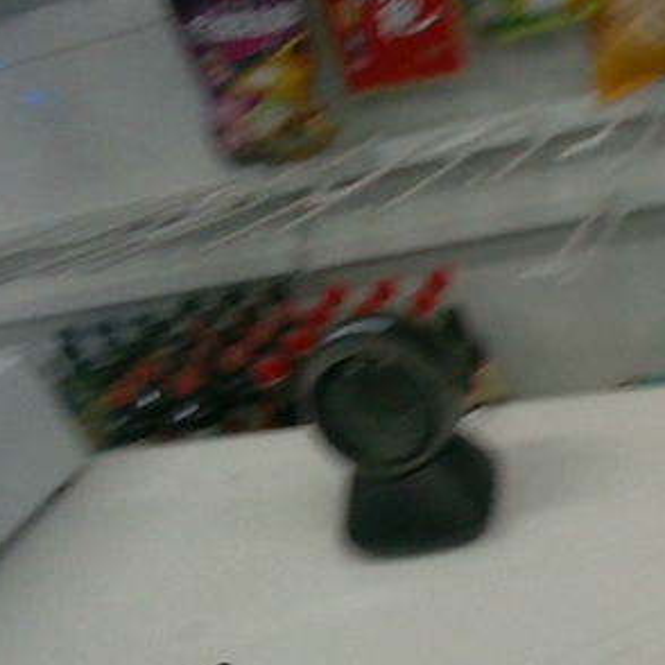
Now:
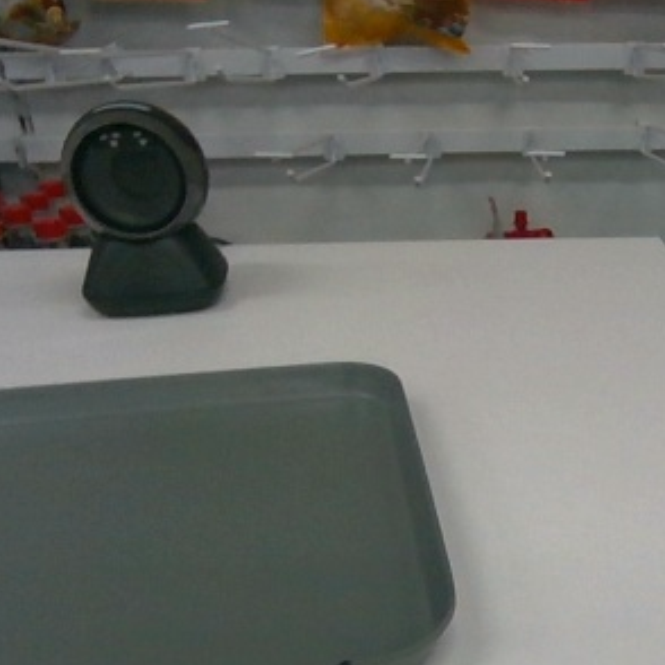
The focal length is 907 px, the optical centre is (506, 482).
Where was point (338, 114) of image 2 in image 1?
[617, 165]
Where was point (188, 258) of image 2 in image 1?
[452, 486]
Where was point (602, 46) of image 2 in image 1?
out of view
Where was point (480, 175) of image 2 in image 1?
out of view
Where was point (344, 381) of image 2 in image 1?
out of view
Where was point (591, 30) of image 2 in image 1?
out of view
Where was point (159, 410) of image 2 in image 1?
out of view
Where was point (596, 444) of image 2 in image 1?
out of view
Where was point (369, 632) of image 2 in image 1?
out of view
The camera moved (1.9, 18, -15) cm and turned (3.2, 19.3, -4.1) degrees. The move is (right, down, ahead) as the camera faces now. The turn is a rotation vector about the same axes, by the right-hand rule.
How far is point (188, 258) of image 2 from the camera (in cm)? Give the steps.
Match in image 1: (452, 486)
Lens distortion: small
With the camera's turn undone = (452, 486) rotated by (-3.2, -19.3, 4.1) degrees = (124, 524)
Disparity in y = 524 − 258 = 266 px
Pixels from centre = 524 − 482 = 42 px
Depth = (focal length × move down − pixels from centre × move ahead) / disparity = (907 × 18 − 42 × (-15)) / 266 = (16326 − (-630)) / 266 = 16956 / 266 = 63.7 cm
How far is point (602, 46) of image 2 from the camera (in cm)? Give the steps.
Match in image 1: out of view, so can't triangulate
Depth ≈ 116.3 cm
